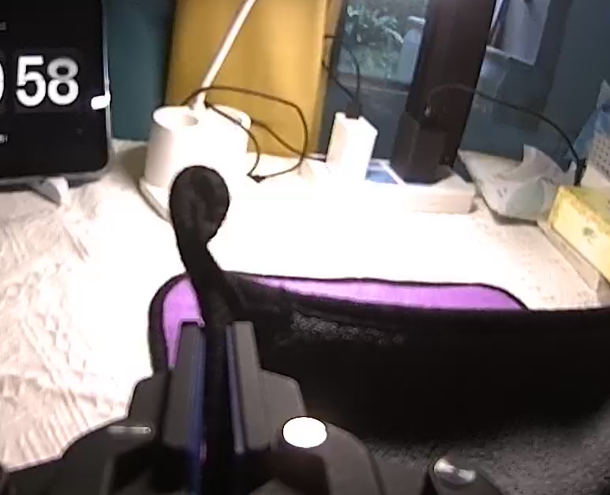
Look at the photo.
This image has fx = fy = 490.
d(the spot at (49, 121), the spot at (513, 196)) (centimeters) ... 49
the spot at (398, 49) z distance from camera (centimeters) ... 272
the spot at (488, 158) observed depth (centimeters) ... 59
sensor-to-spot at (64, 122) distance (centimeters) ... 38
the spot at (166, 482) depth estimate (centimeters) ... 7
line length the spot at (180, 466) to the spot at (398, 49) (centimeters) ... 298
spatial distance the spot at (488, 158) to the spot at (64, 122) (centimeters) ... 50
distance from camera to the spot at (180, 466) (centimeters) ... 7
